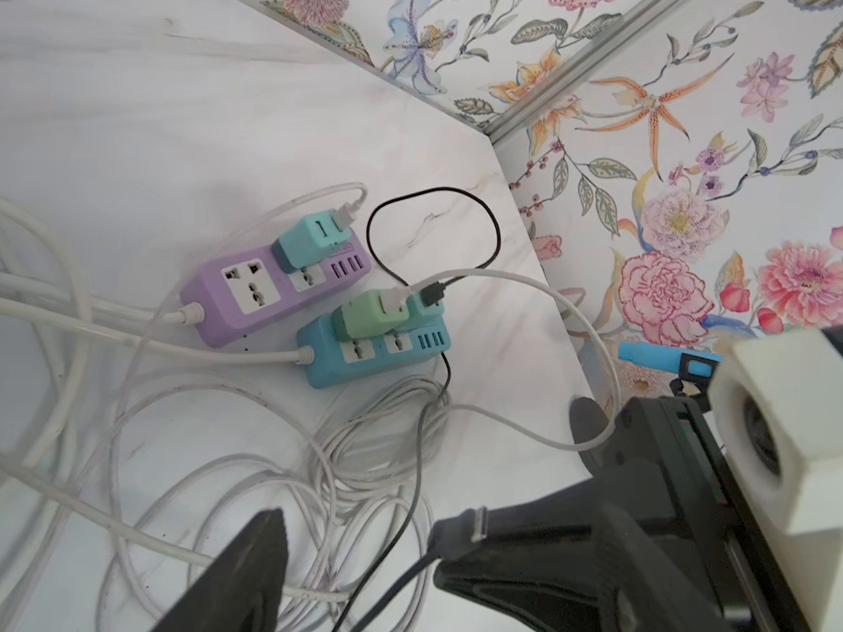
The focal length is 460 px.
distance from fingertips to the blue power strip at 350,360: 27.9 cm
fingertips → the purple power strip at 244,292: 26.4 cm
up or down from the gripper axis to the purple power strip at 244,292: down
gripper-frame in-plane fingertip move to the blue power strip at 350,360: left: 7.3 cm; down: 13.3 cm
